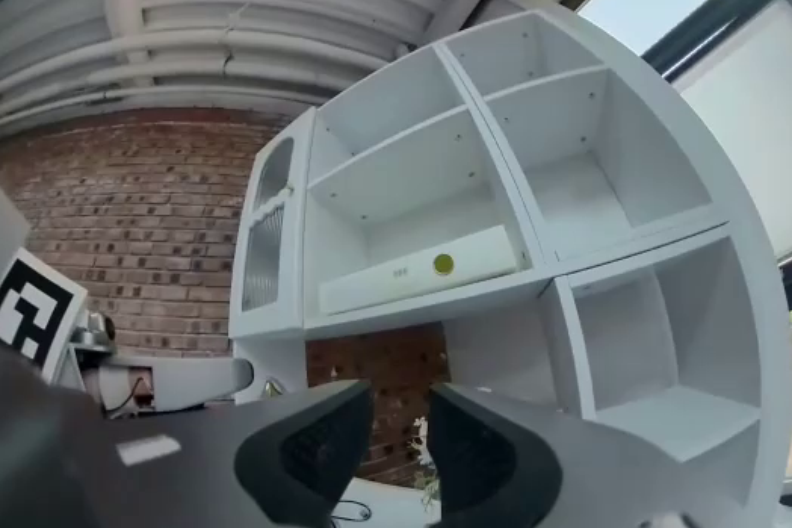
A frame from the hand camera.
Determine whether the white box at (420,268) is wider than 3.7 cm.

yes

